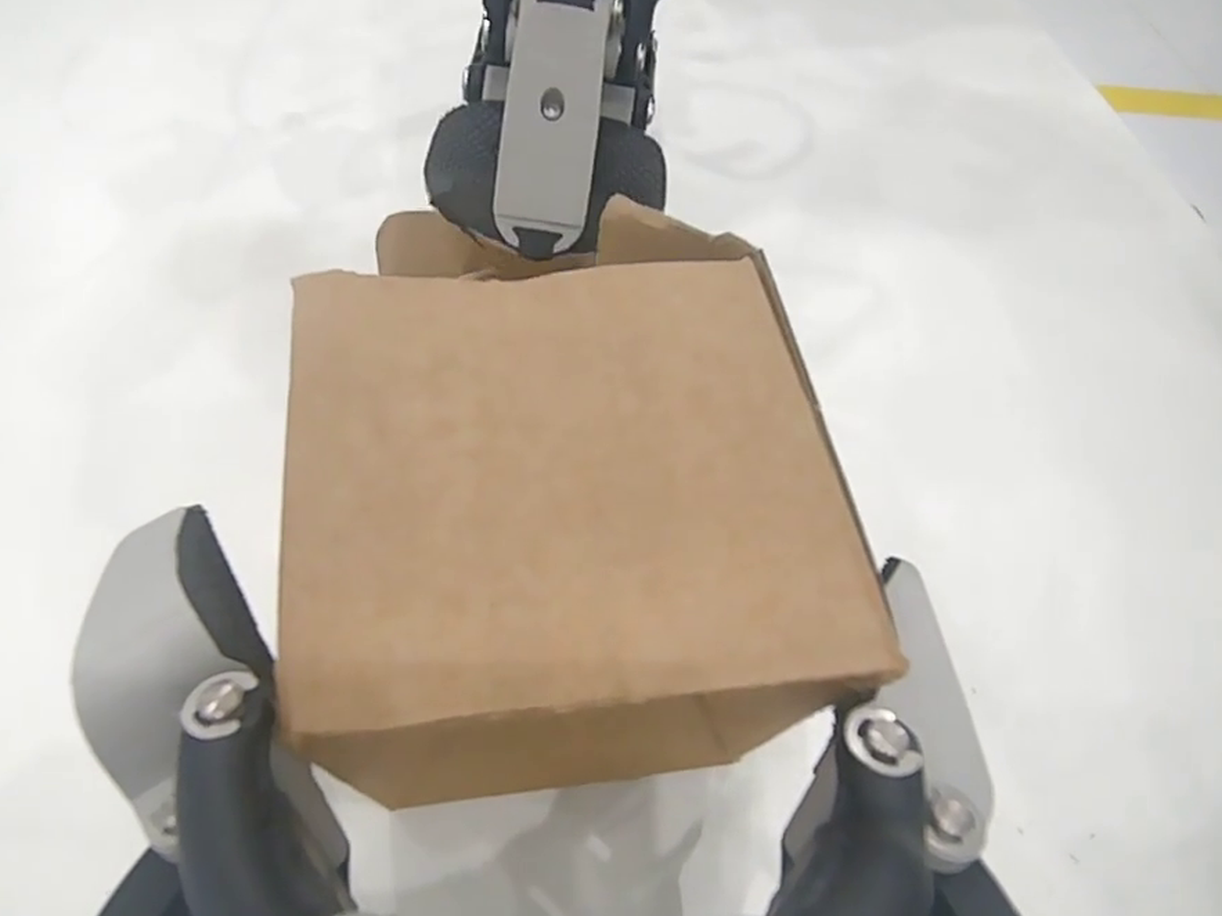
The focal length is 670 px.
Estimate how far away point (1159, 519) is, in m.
0.194
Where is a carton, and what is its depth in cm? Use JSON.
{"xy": [523, 424], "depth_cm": 9.6}
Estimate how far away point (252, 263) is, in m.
0.224
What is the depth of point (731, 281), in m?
0.114
